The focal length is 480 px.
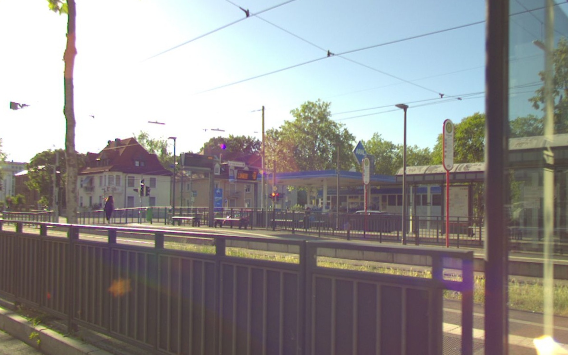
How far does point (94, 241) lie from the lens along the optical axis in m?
21.8

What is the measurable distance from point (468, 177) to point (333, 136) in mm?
54538

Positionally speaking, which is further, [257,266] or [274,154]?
[274,154]

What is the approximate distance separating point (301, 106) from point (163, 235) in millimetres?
56873

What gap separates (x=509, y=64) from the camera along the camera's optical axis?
1.81m

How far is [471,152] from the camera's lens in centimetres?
3841

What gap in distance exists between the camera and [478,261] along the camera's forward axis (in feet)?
36.4

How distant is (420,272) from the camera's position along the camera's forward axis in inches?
428

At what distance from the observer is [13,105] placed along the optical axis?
19846 mm

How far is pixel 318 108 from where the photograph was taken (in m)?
72.0

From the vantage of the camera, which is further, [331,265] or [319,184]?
[319,184]

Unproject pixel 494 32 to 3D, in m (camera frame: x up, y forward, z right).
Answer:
(0.52, 1.77, 0.79)

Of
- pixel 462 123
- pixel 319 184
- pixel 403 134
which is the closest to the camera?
pixel 403 134

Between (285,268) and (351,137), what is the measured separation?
64.9 metres

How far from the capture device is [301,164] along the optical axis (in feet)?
227

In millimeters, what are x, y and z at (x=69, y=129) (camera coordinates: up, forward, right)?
(505, 5364, -2338)

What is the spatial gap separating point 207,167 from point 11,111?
841 centimetres

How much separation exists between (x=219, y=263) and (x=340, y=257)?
3.58 m

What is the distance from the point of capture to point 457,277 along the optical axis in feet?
34.7

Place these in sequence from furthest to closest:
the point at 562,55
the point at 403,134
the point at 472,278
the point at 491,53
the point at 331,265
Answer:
the point at 403,134
the point at 331,265
the point at 472,278
the point at 562,55
the point at 491,53

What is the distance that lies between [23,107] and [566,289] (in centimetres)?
1979

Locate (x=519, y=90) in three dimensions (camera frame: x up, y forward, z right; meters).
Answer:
(0.33, 1.81, 0.91)

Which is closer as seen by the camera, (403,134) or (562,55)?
(562,55)
